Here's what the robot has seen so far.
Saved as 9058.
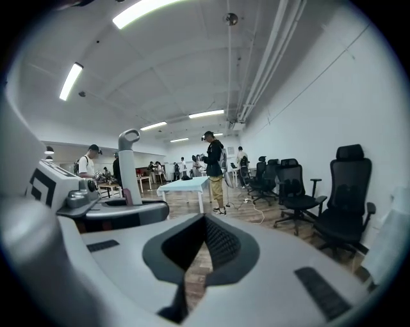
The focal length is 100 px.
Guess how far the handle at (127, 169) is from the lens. 0.4 ft
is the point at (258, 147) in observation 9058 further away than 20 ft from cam No
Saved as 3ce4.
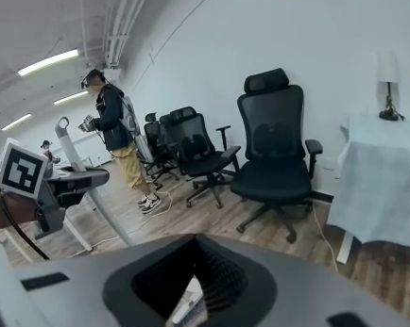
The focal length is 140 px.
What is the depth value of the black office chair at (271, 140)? 3.5 ft
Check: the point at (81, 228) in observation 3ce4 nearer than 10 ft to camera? Yes
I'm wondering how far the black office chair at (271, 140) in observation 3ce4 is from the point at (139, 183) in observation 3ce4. 4.6 ft
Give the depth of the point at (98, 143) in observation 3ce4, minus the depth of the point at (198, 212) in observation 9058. 8.3 ft
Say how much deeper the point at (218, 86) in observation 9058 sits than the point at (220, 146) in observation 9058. 2.3 ft
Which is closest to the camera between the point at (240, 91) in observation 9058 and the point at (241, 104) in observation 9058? The point at (240, 91) in observation 9058
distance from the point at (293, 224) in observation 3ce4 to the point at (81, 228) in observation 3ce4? 8.3 ft
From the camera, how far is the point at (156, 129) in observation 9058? 15.2 ft
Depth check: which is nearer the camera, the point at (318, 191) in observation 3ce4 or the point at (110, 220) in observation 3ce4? The point at (110, 220) in observation 3ce4
